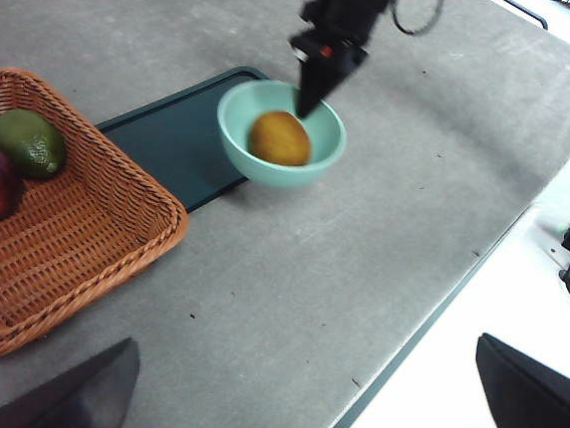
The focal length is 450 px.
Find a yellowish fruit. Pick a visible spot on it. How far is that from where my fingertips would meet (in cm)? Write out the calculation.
Where the fingertips would meet: pixel (313, 348), depth ≈ 12.3 cm
Yellowish fruit: pixel (280, 137), depth ≈ 47.5 cm
Ahead = object depth - fingertip depth = 47.5 - 12.3 = 35.2 cm
Right of the fingertips ≈ -3.2 cm
Down from the fingertips ≈ -13.6 cm
Straight-line distance = √(ahead² + right² + down²) = √(35.2² + (-3.2)² + (-13.6)²) = 37.9 cm
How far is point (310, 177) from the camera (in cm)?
47.3
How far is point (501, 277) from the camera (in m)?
0.504
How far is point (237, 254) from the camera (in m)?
0.463
